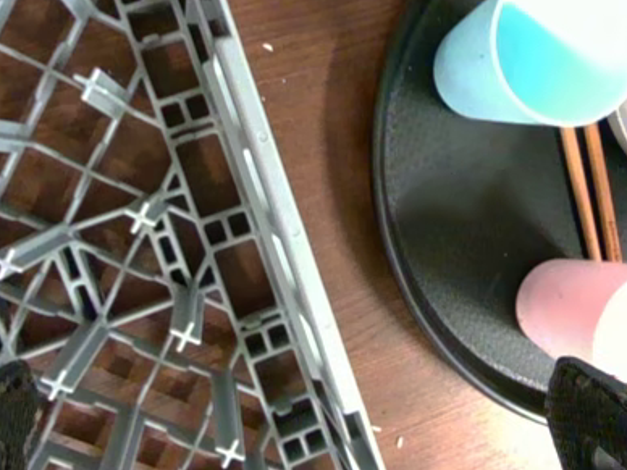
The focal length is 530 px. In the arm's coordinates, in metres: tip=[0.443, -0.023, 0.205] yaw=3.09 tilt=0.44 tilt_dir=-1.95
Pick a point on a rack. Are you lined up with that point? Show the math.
Rack: pixel (264, 202)
Where the gripper would land: (241, 246)
Gap right in the image ≈ 0.007 m
Gap up in the image ≈ 0.028 m
Image right, in the arm's axes = (cos(yaw), sin(yaw)) = (cos(3.09), sin(3.09)) = (-0.999, 0.052)
Image up, in the arm's axes = (-sin(yaw), cos(yaw)) = (-0.052, -0.999)
Move = gap right × image right + gap up × image up = 0.007 × (-0.999, 0.052) + 0.028 × (-0.052, -0.999) = (-0.008, -0.028) m
New position = tip + move = (0.443, -0.023) + (-0.008, -0.028) = (0.435, -0.051) m
Distance to move = √((-0.008)² + (-0.028)²) = 0.029 m
Lined up (within 0.02 m)? 0.029 ≥ 0.02, so no
